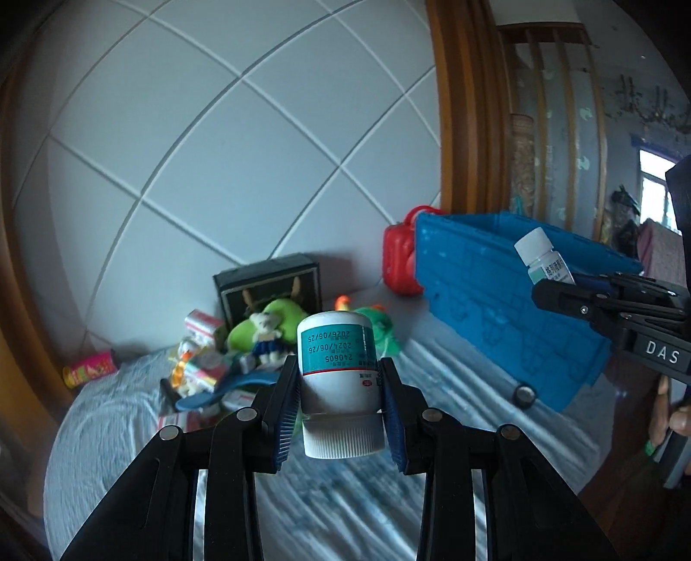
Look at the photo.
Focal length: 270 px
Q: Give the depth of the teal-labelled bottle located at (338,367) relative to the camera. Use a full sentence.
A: The teal-labelled bottle located at (338,367) lies at roughly 10.2 cm from the camera.
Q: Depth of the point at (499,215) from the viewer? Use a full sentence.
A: Along the camera's viewing axis, the point at (499,215) is 80.2 cm out.
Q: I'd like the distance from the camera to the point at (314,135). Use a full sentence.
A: The point at (314,135) lies at roughly 69.5 cm from the camera.
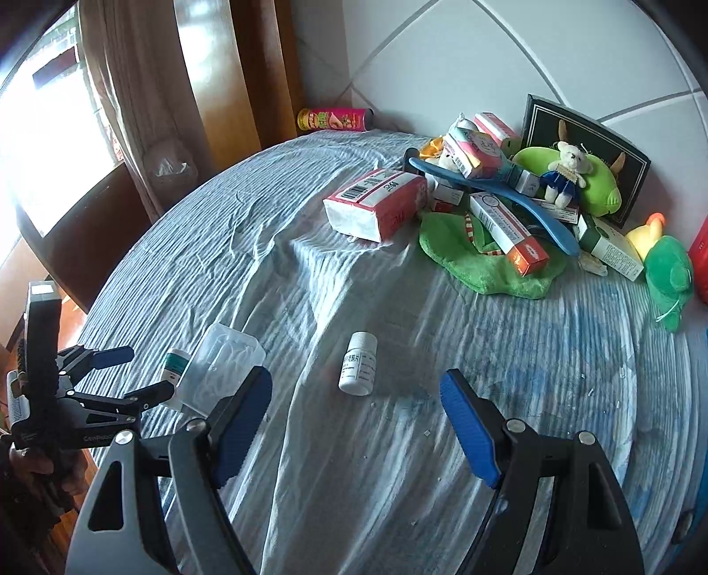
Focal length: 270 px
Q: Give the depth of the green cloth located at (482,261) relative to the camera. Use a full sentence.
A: The green cloth located at (482,261) lies at roughly 29.5 cm from the camera.
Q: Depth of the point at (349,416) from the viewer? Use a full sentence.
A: Along the camera's viewing axis, the point at (349,416) is 21.3 cm out.
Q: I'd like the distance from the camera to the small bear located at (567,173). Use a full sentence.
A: The small bear located at (567,173) lies at roughly 27.5 cm from the camera.
